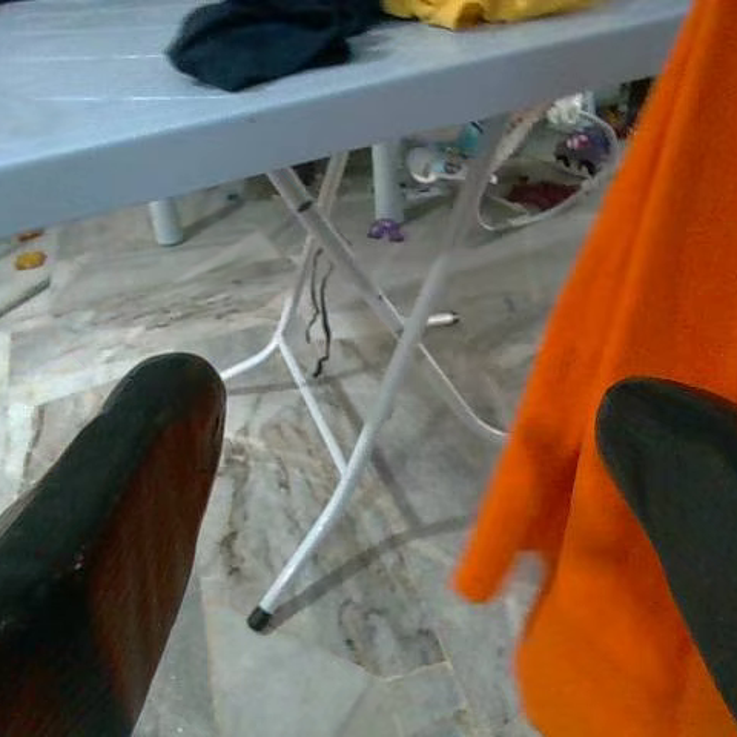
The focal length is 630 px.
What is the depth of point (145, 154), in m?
0.364
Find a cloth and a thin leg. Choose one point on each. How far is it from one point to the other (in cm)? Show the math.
Cloth: pixel (234, 45), depth ~ 40.8 cm
Thin leg: pixel (462, 214), depth ~ 72.4 cm
Difference in the image plane ~ 19.3 cm
Depth difference = 72.4 - 40.8 = 31.6 cm
Distance = sqrt(difference in the image plane**2 + depth difference**2) = sqrt(19.3**2 + 31.6**2) = 37.0 cm
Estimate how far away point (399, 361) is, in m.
0.836
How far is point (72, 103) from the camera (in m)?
0.422
